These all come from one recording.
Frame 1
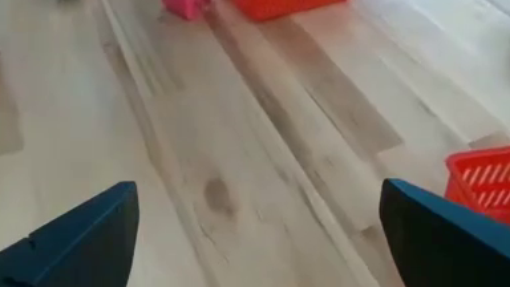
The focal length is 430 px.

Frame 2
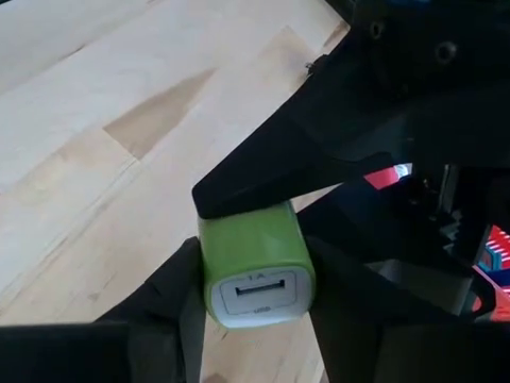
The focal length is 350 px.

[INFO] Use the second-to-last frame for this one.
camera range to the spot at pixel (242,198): 29.4 centimeters
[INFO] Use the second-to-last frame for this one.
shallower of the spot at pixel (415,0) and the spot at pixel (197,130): the spot at pixel (197,130)
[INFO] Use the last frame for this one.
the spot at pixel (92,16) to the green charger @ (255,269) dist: 25.2 centimeters
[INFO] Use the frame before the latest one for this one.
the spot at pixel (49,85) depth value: 34.8 centimeters
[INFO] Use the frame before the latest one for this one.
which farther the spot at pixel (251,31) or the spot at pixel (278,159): the spot at pixel (251,31)
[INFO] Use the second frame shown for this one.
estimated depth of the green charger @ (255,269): 8.0 centimeters
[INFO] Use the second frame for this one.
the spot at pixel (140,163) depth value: 22.0 centimeters
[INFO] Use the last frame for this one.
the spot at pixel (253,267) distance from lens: 8.0 centimeters
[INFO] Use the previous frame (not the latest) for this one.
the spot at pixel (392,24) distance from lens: 44.6 centimeters
